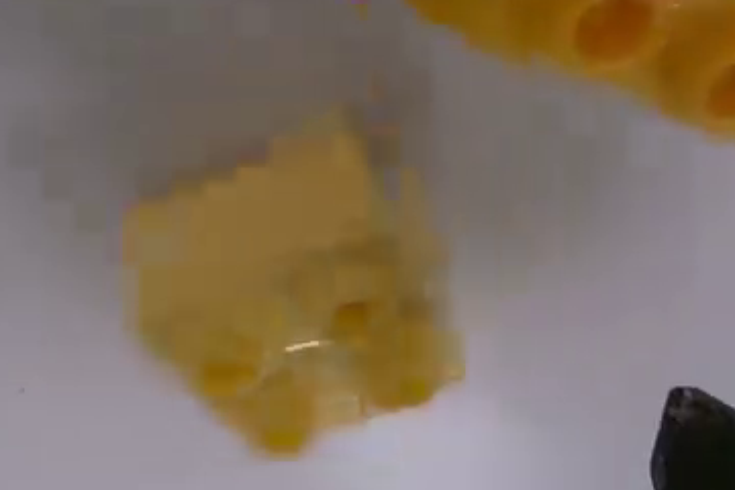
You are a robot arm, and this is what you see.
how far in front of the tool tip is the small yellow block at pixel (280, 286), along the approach Around 7 mm.
